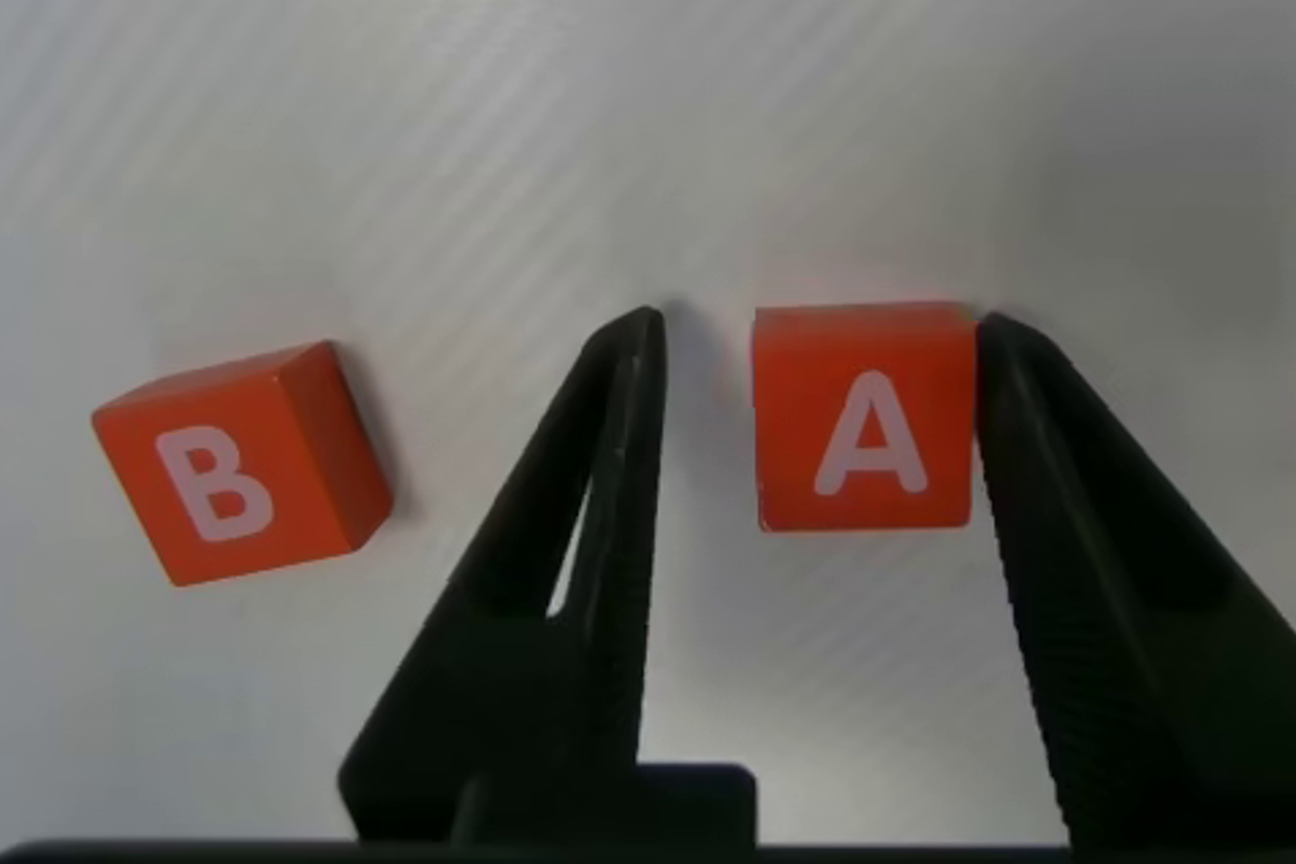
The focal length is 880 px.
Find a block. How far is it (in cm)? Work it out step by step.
Position in the image: (868, 417)
Endpoints: (864, 305), (864, 528)
Size in the image = 528 - 305 = 223 px
Actual size: about 3.1 cm
Depth = focal length * actual size / size in the image = 880 * 3.1 / 223 = 12.2 cm
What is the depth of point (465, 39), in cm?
11.8
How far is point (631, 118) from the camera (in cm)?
12.0
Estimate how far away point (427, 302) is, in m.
0.130
